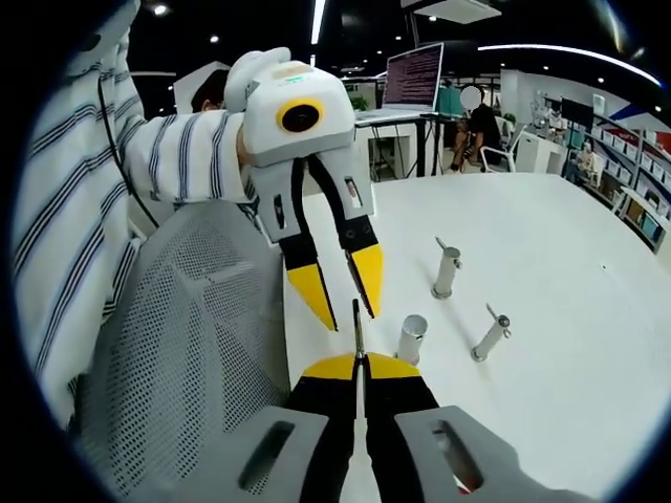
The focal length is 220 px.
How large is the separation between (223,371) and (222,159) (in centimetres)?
20.5

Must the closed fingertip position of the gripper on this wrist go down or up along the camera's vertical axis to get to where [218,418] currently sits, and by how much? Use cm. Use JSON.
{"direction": "down", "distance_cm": 7.7}

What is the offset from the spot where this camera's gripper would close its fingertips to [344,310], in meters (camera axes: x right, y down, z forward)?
(-0.010, 0.001, 0.125)

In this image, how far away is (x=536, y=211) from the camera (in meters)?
0.390

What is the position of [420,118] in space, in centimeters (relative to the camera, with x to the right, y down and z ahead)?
(20.1, -38.6, 51.7)

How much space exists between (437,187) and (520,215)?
0.216m

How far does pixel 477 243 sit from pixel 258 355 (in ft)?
1.158

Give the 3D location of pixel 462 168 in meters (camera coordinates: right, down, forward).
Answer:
(1.198, -0.929, 2.002)

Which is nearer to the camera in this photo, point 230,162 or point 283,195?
point 283,195

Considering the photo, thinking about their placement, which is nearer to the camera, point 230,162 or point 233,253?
point 230,162

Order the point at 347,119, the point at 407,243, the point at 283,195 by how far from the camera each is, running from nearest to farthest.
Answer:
the point at 347,119
the point at 283,195
the point at 407,243

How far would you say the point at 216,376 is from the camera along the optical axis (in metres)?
0.156

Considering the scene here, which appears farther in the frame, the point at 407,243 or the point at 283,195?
the point at 407,243

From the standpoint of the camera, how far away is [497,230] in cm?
34.3

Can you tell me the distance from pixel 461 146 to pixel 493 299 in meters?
2.225

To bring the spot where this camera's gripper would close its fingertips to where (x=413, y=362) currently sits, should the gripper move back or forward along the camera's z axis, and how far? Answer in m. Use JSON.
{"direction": "forward", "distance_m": 0.056}

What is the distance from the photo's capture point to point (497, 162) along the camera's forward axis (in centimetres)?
165.9

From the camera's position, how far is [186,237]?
7.89 inches

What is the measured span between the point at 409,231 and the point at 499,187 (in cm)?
37.9

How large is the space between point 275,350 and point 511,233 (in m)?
0.431

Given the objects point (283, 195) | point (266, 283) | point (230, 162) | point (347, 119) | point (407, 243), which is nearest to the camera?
point (347, 119)

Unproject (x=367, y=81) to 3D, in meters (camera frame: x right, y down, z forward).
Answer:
(0.449, -4.411, 4.314)

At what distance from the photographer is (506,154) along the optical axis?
1512 mm

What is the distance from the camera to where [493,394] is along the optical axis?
145 millimetres

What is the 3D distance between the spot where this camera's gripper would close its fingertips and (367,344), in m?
0.093

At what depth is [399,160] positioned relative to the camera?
213.1 centimetres

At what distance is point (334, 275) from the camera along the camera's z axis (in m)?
0.298
